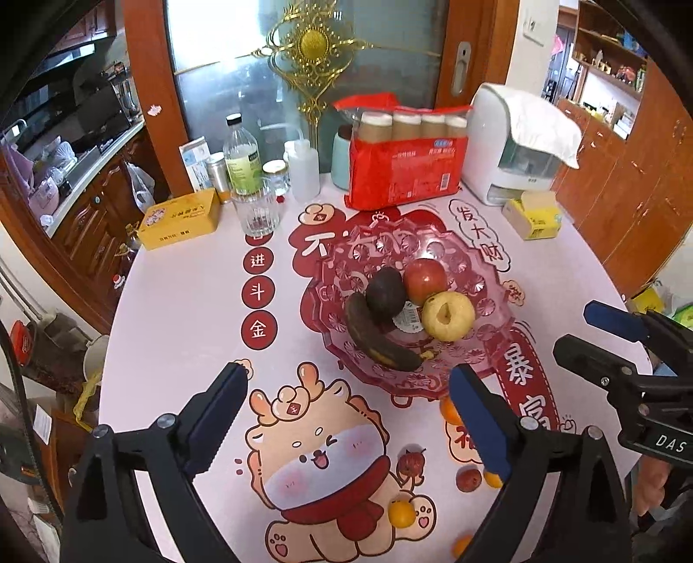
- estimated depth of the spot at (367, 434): 29 centimeters
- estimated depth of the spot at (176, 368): 33 centimeters
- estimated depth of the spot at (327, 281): 35 centimeters
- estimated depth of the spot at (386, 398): 32 centimeters
